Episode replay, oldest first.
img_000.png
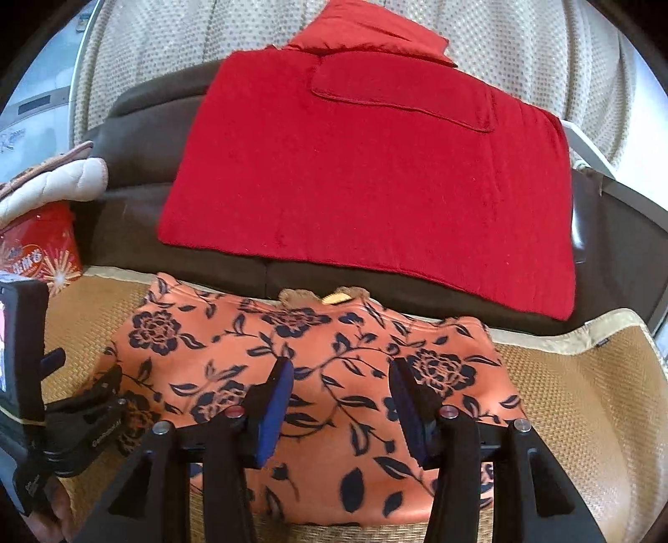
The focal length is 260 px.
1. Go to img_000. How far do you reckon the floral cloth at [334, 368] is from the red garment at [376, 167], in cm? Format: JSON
{"value_cm": 32.5}
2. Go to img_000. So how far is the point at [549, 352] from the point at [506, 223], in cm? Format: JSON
{"value_cm": 25.1}
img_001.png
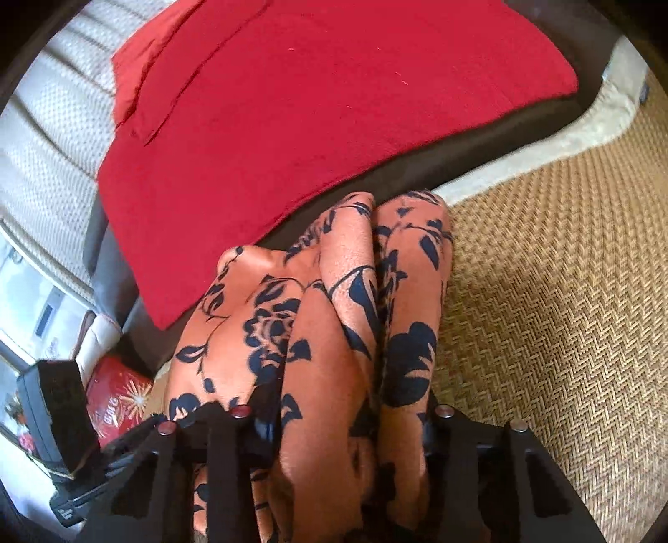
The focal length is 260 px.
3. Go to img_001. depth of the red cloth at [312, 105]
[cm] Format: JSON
{"value_cm": 27.3}
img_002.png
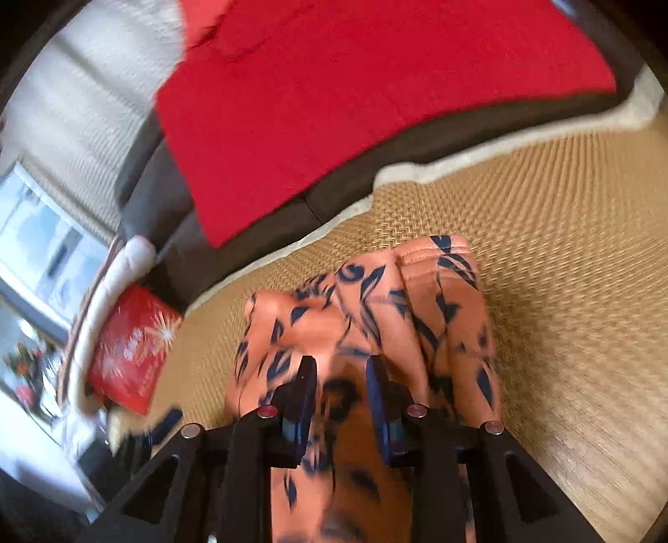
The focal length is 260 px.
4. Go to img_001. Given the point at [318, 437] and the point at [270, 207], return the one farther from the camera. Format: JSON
{"value": "point at [270, 207]"}
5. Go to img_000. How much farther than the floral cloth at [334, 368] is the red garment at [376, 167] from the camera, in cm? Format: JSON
{"value_cm": 15.1}
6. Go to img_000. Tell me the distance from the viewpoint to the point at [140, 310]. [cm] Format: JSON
{"value_cm": 27.6}
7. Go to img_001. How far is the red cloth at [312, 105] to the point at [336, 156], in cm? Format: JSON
{"value_cm": 8.4}
